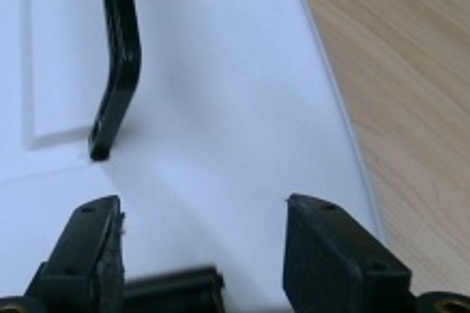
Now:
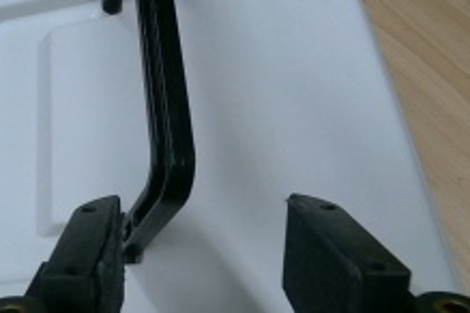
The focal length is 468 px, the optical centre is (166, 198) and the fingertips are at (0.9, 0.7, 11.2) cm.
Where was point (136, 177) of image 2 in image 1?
[100, 84]
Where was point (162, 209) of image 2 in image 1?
[117, 98]
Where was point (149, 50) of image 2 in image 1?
out of view
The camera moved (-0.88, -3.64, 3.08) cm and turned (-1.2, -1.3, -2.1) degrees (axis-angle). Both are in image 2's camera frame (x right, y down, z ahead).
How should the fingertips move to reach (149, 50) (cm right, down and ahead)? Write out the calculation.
Same point in image 1: out of view, so can't triangulate
Depth by eye ≈ 11.7 cm
Right of the camera = (x - centre x) * depth / focal length = (149 - 166) * 11.7 / 468 = -0.4 cm
Down from the camera = (y - centre y) * depth / focal length = (50 - 198) * 11.7 / 468 = -3.7 cm
From the fingertips = (right, down, depth) - fingertips = (-0.4, -3.7, 11.7) - (0.9, 0.7, 11.2) = (-1.3, -4.4, 0.5) cm
Between the fingers? no
